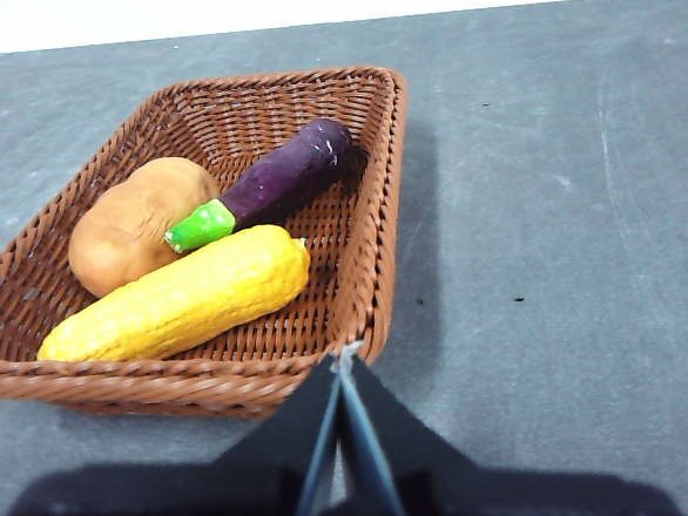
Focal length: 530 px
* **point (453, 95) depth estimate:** 0.483 meters
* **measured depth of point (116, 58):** 0.690 meters
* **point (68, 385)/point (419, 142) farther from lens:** point (419, 142)
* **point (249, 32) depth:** 0.708 meters
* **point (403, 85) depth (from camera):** 0.360 meters
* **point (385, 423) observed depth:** 0.091 meters
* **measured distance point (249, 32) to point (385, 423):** 0.711 meters
